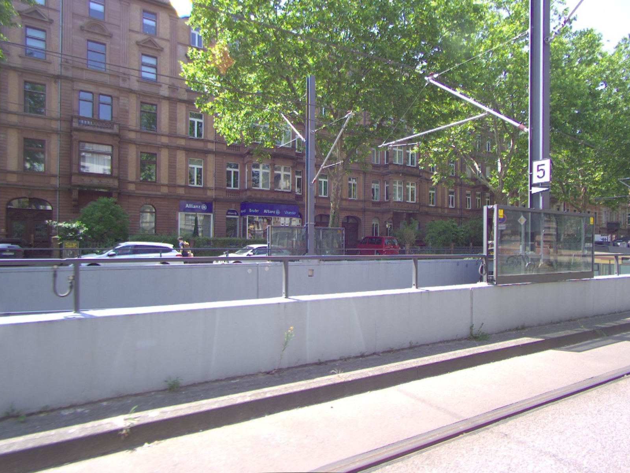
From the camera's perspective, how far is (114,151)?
26.9m

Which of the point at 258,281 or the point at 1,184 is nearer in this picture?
the point at 258,281

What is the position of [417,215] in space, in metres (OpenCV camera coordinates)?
(11.64, -2.27, 44.21)

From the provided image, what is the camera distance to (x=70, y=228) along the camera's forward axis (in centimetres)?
2167

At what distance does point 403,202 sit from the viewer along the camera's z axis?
135 feet

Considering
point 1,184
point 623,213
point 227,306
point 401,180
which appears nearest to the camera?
point 227,306

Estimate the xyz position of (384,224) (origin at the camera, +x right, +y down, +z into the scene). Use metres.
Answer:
(7.47, -1.19, 41.96)

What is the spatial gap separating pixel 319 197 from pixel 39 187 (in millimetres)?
22229

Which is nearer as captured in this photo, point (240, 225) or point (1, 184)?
point (1, 184)

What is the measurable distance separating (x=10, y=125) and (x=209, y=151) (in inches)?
514

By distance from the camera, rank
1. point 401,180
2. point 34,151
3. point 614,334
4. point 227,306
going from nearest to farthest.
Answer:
point 614,334 → point 227,306 → point 34,151 → point 401,180

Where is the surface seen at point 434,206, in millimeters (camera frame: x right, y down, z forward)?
(13974, -3337, 45843)

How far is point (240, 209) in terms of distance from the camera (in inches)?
1269

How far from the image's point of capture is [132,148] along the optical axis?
2875cm

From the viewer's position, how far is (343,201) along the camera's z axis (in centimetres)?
3903

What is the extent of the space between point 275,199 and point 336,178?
453 inches

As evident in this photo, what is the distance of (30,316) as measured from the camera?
934cm

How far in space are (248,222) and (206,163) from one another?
29.7ft

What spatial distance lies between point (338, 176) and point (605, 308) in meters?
16.1

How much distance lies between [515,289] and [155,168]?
93.5 feet

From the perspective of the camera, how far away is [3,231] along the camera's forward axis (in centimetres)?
2472

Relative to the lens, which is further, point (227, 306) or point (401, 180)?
point (401, 180)

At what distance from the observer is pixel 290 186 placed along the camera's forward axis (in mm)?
34250
